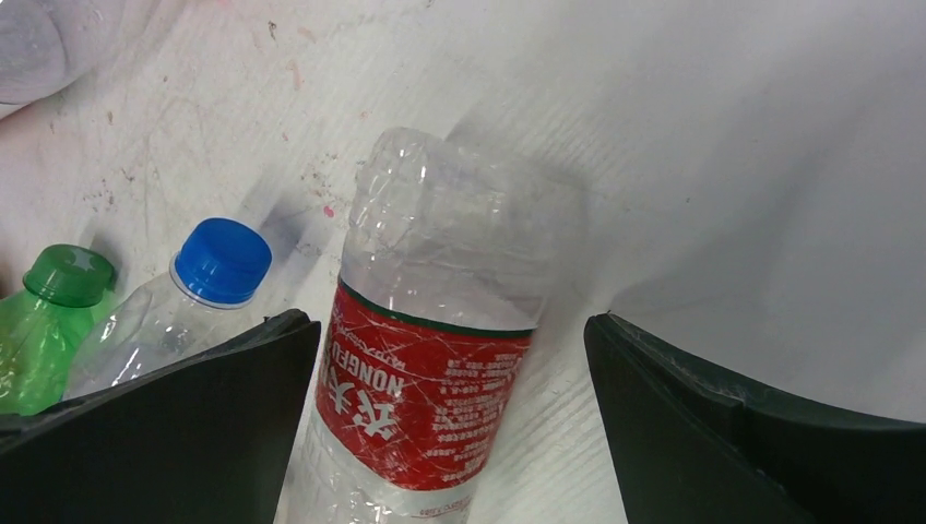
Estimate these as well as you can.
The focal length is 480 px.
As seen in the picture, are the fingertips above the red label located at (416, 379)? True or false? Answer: true
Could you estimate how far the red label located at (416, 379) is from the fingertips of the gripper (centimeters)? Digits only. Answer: 3.2
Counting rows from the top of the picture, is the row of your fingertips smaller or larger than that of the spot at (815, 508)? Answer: smaller
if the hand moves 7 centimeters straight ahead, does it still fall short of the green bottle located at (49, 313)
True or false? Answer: false
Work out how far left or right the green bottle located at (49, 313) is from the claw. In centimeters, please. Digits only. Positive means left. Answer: +19.8
